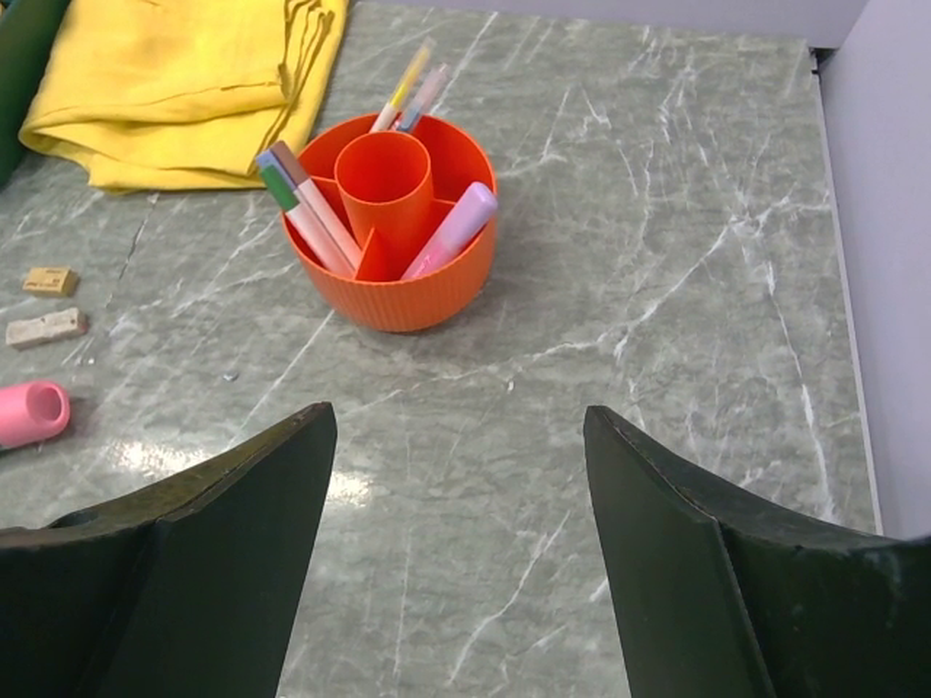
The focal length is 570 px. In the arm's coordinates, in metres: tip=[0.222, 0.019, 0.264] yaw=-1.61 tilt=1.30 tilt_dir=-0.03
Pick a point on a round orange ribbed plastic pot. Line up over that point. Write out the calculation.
Round orange ribbed plastic pot: at (386, 298)
Where the gripper would land: (485, 533)
Gap right in the picture ~ -0.063 m
Gap up in the picture ~ 0.138 m
Picture right, in the arm's axes = (cos(yaw), sin(yaw)) = (cos(-1.61), sin(-1.61)) = (-0.039, -0.999)
Picture up, in the arm's axes = (-sin(yaw), cos(yaw)) = (0.999, -0.039)
Move = gap right * picture right + gap up * picture up = -0.063 * (-0.039, -0.999) + 0.138 * (0.999, -0.039) = (0.140, 0.058) m
New position = tip + move = (0.222, 0.019) + (0.140, 0.058) = (0.362, 0.077) m
Distance to move = sqrt(0.140**2 + 0.058**2) = 0.152 m
Lined up before the move (within 0.02 m)? 0.152 >= 0.02, so no
